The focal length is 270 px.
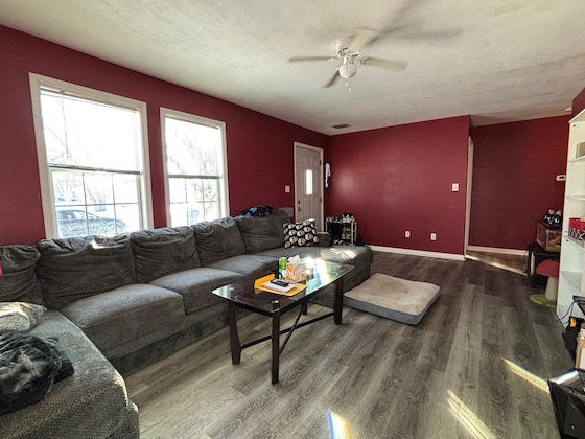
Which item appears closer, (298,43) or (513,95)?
(298,43)

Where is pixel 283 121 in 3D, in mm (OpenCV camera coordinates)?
(-160, -1713, 4790)

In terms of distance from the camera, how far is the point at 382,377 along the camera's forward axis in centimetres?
186

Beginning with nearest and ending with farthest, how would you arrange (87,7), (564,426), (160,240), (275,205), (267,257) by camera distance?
1. (564,426)
2. (87,7)
3. (160,240)
4. (267,257)
5. (275,205)

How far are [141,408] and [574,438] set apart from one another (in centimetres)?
227

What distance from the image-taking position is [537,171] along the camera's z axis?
4842 millimetres

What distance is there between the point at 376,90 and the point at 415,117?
68.5 inches

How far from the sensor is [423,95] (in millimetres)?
3549

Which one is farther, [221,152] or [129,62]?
[221,152]

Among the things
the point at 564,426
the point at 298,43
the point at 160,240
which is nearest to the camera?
the point at 564,426

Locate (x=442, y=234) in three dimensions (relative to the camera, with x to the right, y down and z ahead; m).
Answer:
(2.70, 0.27, 4.95)

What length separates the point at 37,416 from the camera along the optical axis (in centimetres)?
100

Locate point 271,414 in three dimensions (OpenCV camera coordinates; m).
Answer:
(-0.12, 1.11, 1.55)

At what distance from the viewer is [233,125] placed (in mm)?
3843

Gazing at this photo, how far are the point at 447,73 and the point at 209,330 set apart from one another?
11.4 ft

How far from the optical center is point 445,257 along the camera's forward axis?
4.95 meters

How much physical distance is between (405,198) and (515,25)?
11.3 feet

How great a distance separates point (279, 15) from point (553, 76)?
3.08 m

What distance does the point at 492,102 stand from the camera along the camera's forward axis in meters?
3.88

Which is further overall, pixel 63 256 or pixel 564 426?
pixel 63 256

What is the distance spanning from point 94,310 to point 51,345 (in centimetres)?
52

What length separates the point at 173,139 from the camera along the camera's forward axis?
317cm

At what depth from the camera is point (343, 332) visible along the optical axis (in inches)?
96.6
